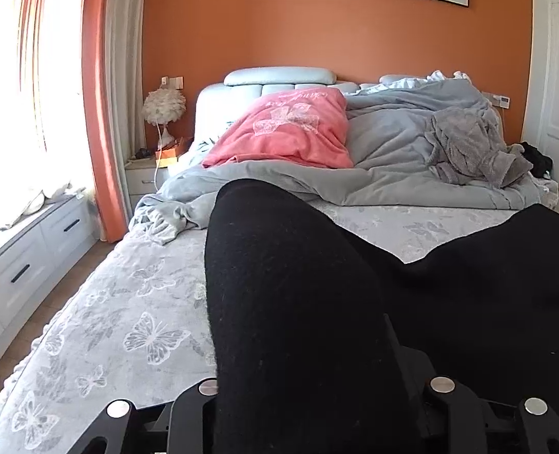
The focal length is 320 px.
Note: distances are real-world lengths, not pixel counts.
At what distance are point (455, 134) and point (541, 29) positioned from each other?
1563 mm

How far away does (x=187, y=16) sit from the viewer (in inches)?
67.98

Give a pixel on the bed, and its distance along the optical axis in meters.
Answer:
(136, 323), 0.575 meters

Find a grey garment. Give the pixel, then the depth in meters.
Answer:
[475,149], 1.100 meters

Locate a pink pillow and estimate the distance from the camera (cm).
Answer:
[290, 133], 119.2 cm

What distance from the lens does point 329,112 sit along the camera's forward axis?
1250mm

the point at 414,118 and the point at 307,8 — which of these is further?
the point at 307,8

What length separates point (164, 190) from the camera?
1155 mm

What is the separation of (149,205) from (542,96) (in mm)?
2617

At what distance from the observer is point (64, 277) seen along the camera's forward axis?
1.462m

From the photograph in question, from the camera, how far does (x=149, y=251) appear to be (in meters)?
0.828

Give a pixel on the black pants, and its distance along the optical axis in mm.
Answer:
(455, 313), 151 mm

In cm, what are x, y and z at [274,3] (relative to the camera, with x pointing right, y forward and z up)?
(-9.1, 165.4, 141.2)

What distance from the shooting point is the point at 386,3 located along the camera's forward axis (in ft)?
5.160

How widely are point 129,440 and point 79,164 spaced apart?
1.978 meters

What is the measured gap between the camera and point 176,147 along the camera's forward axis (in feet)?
5.746

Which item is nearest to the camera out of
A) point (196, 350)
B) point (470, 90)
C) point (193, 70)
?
point (196, 350)

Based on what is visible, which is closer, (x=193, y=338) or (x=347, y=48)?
(x=193, y=338)

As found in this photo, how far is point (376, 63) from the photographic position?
174.5 centimetres

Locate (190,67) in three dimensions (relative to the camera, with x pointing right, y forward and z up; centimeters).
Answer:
(-62.6, 188.1, 105.8)

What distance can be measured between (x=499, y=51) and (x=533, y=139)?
2.415 feet

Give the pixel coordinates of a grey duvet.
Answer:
(398, 159)

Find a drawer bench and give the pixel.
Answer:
(13, 272)
